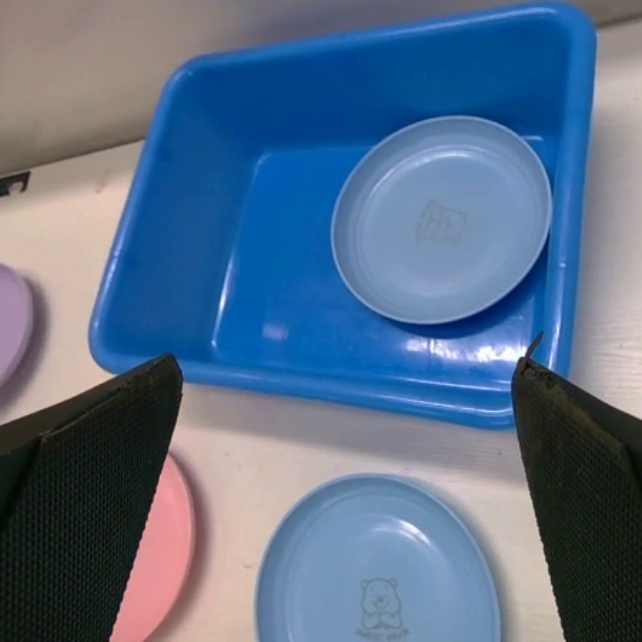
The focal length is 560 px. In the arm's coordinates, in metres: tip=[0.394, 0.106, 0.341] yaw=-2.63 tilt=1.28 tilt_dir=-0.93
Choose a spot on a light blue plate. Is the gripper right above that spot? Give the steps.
Light blue plate: at (370, 559)
Going straight down, the gripper lands at: (527, 469)
Gap right in the image ≈ -0.129 m
Gap up in the image ≈ -0.067 m
Image right, in the arm's axes = (cos(yaw), sin(yaw)) = (cos(-2.63), sin(-2.63)) = (-0.872, -0.490)
Image up, in the arm's axes = (-sin(yaw), cos(yaw)) = (0.490, -0.872)
Move = gap right * image right + gap up * image up = -0.129 * (-0.872, -0.490) + (-0.067) * (0.490, -0.872) = (0.080, 0.122) m
New position = tip + move = (0.394, 0.106) + (0.080, 0.122) = (0.474, 0.228) m
Length of the move = sqrt(0.080^2 + 0.122^2) = 0.146 m
Lined up (within 0.02 m)? 0.146 >= 0.02, so no
